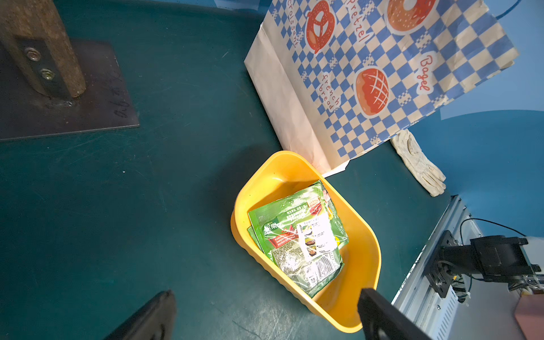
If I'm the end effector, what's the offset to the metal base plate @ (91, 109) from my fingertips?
I can touch the metal base plate @ (91, 109) with my fingertips by moving 23.3 centimetres left, 5.2 centimetres up and 19.9 centimetres forward.
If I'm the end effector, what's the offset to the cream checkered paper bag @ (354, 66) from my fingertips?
I can touch the cream checkered paper bag with my fingertips by moving 11.0 centimetres right, 9.8 centimetres up and 22.0 centimetres forward.
